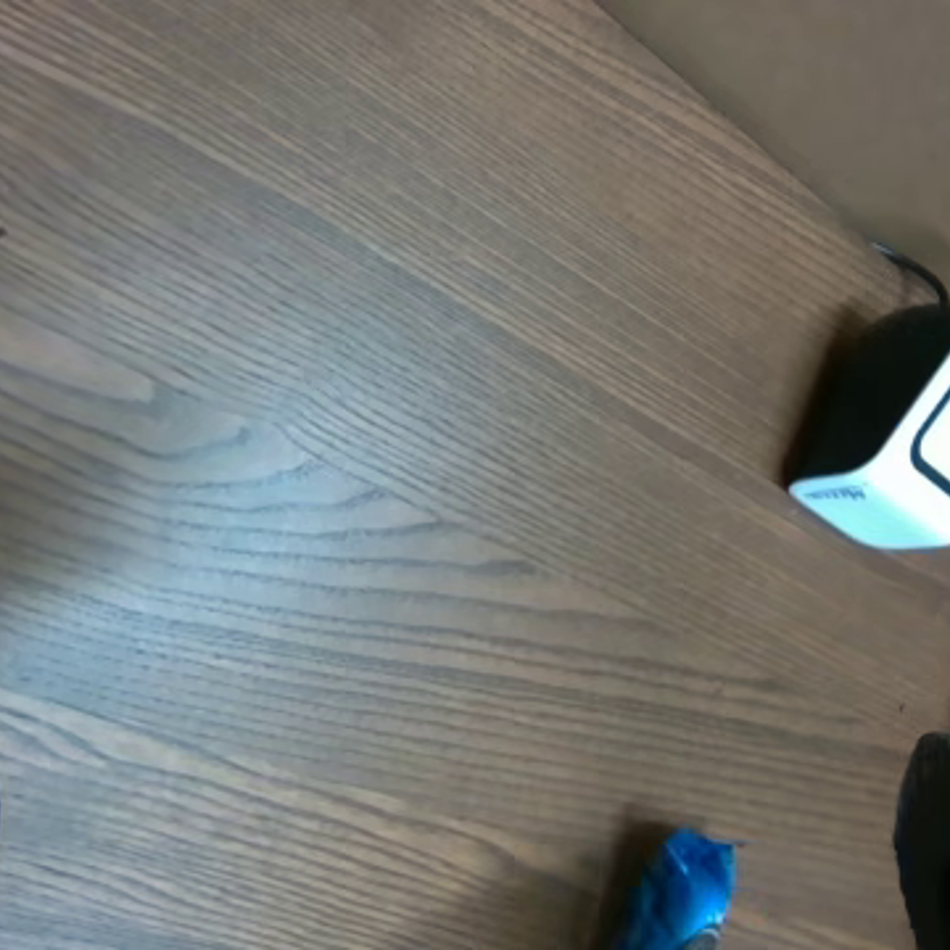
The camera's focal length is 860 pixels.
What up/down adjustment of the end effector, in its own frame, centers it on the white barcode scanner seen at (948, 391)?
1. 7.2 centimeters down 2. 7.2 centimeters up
1
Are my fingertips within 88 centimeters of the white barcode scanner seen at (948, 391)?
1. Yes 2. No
1
